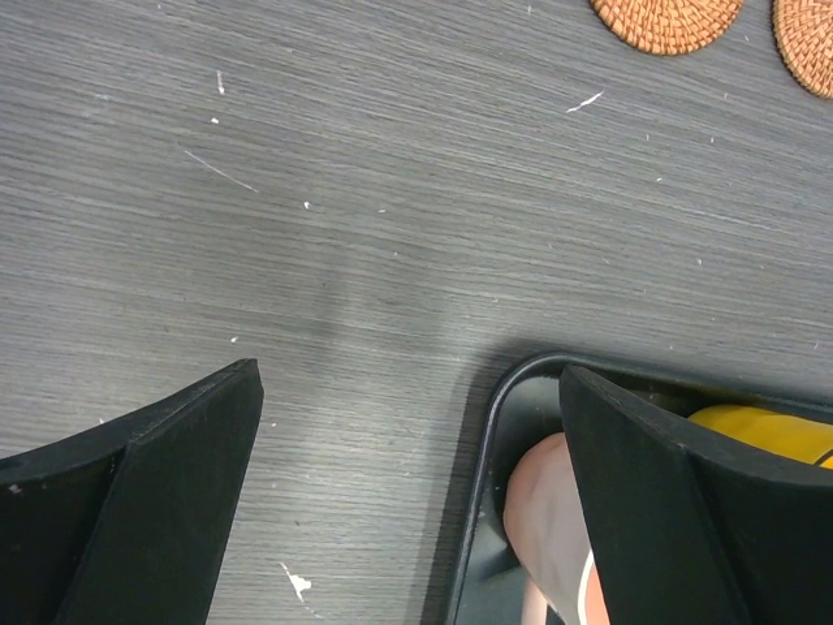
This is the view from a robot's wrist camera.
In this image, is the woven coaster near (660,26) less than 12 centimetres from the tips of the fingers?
No
